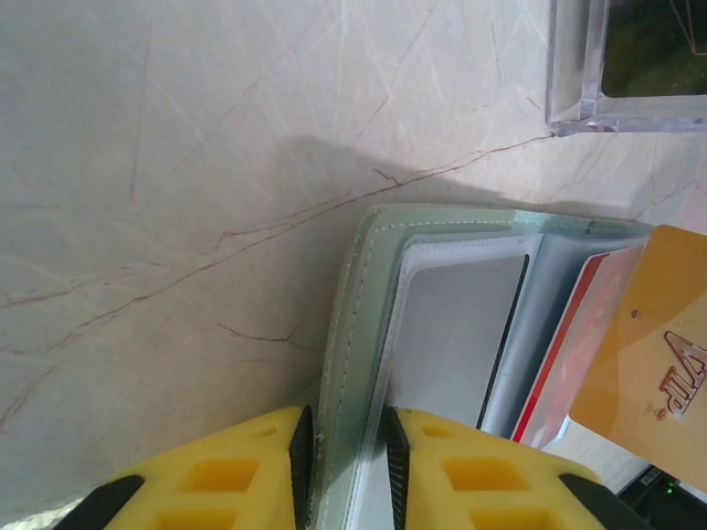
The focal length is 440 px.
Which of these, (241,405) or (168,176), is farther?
(241,405)

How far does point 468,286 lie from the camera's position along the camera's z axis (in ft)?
0.346

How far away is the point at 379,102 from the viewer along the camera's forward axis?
81 mm

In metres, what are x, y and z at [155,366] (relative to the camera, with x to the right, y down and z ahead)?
(-0.033, 0.017, 0.075)

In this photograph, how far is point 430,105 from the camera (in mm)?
88

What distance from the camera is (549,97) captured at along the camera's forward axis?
0.354 feet

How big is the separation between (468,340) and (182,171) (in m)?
0.082

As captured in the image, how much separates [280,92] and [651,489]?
456 millimetres

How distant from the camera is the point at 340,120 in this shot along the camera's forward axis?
0.256 ft

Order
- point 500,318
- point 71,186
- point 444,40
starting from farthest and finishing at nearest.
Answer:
point 500,318 → point 444,40 → point 71,186

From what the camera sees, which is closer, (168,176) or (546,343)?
(168,176)

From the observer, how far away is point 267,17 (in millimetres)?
64

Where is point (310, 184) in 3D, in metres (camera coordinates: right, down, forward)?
(-0.007, -0.015, 0.079)

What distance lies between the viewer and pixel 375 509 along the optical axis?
0.348ft

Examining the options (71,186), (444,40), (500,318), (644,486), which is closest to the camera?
(71,186)

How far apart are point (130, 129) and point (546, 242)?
0.348 ft

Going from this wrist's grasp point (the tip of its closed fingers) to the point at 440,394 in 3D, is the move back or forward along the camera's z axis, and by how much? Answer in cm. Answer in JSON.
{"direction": "forward", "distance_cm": 2.1}

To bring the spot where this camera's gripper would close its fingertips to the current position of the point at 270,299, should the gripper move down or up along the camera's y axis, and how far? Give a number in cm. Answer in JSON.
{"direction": "up", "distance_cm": 2.9}

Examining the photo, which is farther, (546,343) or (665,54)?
(546,343)

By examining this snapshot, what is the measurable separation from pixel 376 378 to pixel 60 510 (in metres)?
0.061

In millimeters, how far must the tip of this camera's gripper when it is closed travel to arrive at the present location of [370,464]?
10

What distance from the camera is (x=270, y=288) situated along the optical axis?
8.3 centimetres

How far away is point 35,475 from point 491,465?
2.90 inches

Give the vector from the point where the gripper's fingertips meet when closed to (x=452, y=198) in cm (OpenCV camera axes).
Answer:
(2.4, -5.1, 0.9)

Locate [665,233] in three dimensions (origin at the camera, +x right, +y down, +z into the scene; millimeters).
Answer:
(108, -11, 146)

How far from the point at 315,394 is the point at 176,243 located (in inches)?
1.96

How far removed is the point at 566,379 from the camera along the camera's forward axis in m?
0.148
